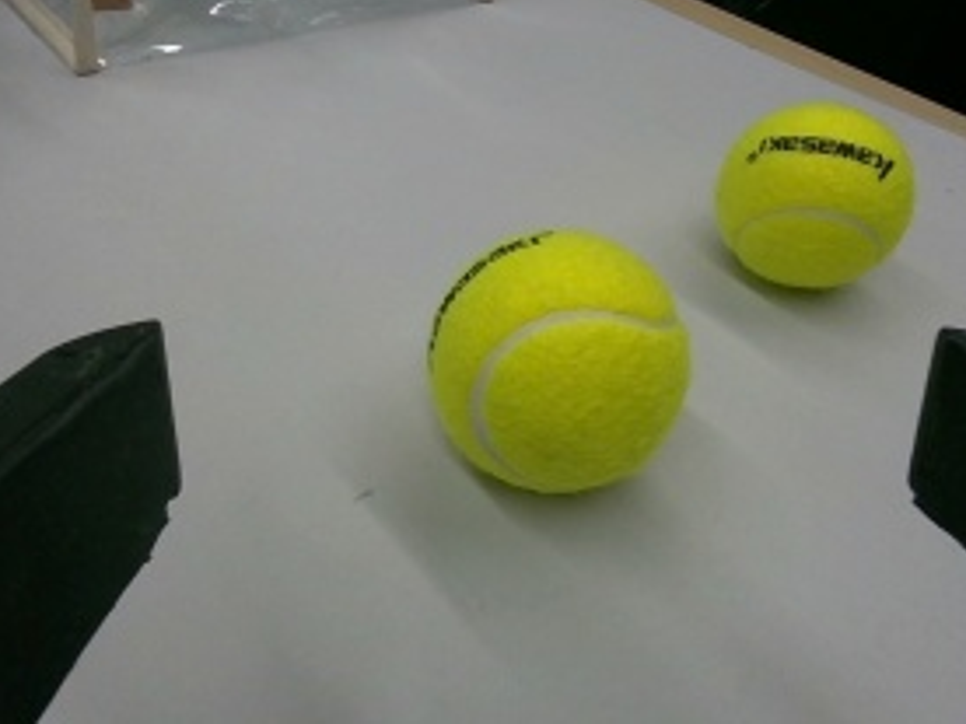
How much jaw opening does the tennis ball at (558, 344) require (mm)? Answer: 62
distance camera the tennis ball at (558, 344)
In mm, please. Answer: 166
